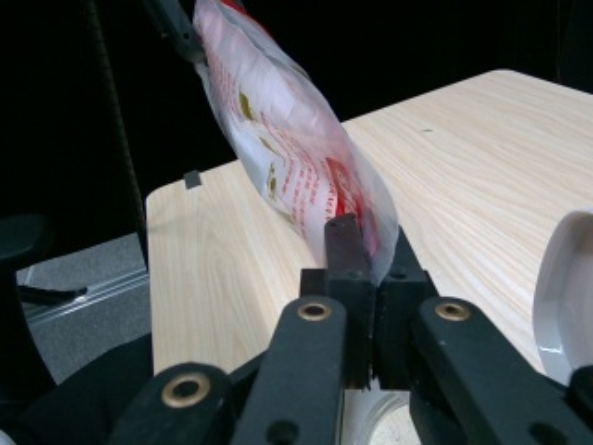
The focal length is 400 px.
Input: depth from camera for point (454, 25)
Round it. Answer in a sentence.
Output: Measured from the camera, point (454, 25) is 138cm away.
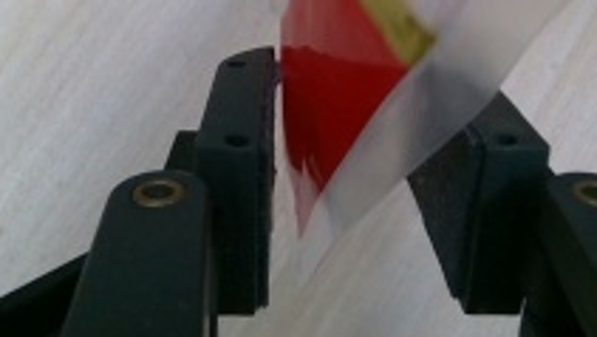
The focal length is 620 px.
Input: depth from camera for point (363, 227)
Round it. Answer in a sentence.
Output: Measured from the camera, point (363, 227) is 15cm away.
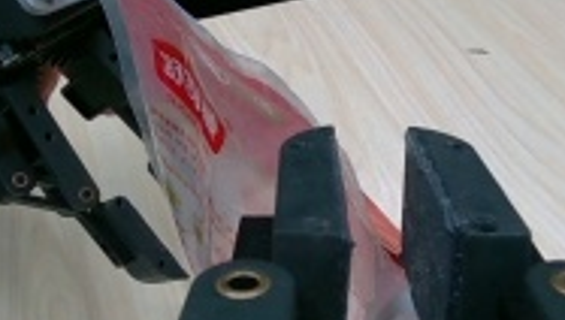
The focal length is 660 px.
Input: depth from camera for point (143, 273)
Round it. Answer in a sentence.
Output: Measured from the camera, point (143, 273) is 25cm away.
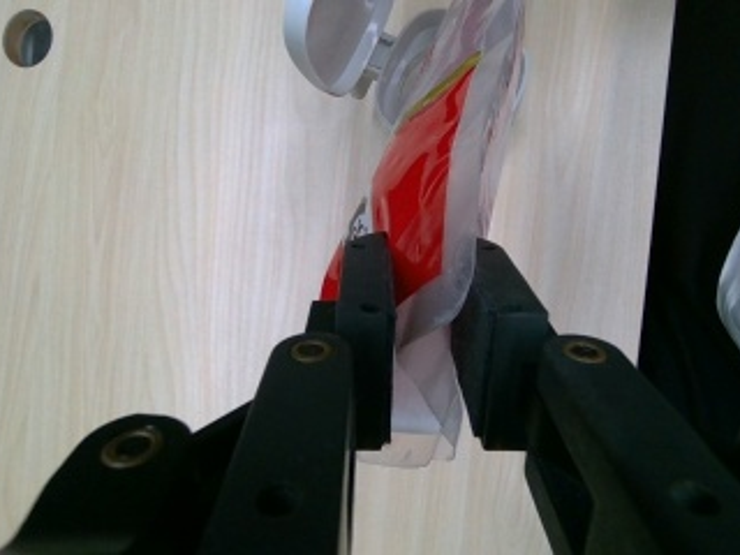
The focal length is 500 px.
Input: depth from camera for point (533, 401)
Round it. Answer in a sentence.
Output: Measured from the camera, point (533, 401) is 8cm away.
